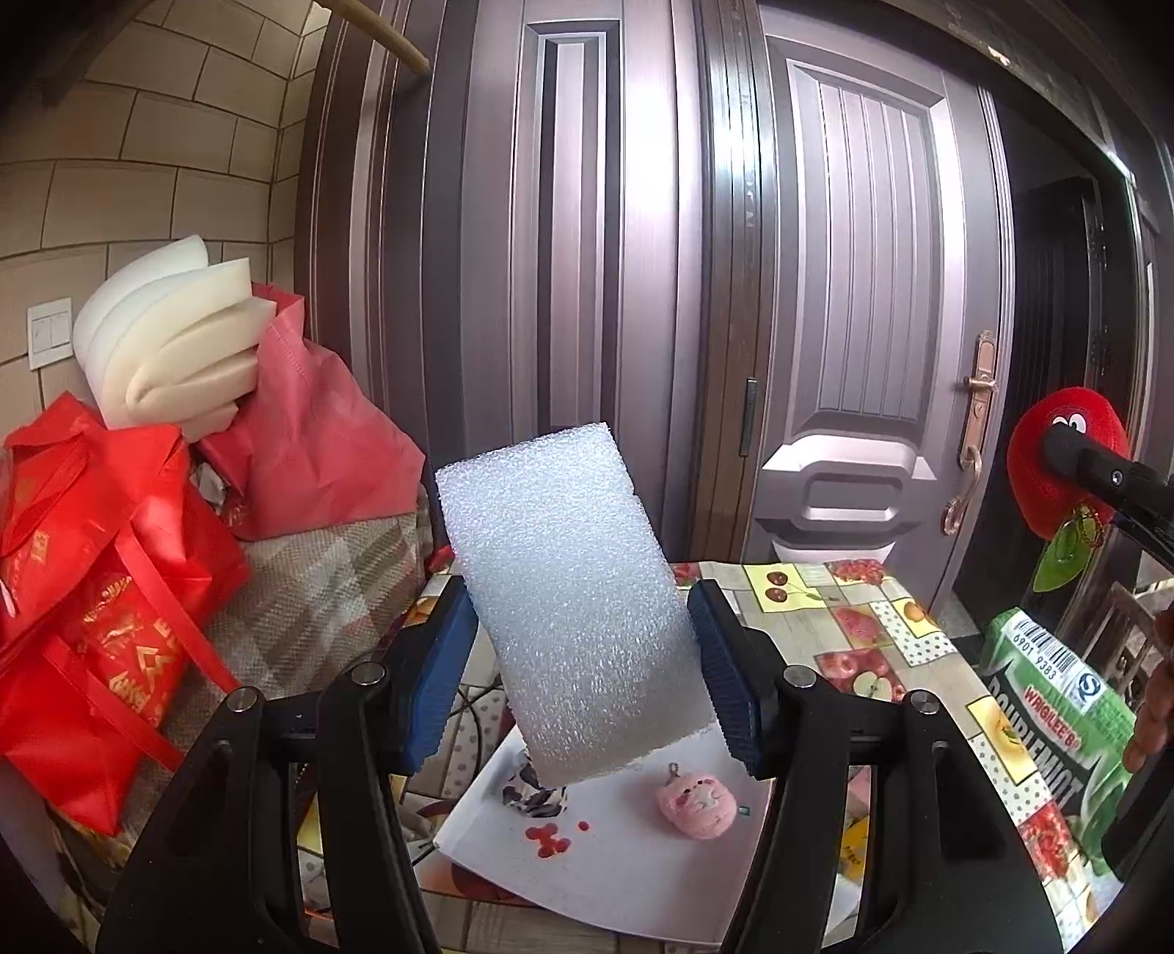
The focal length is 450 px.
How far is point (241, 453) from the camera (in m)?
0.499
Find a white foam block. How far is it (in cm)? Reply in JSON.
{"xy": [569, 577], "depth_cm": 10.9}
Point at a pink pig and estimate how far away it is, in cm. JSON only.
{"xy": [695, 800], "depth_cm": 31.7}
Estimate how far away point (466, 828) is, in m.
0.308
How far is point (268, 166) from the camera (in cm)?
59.6
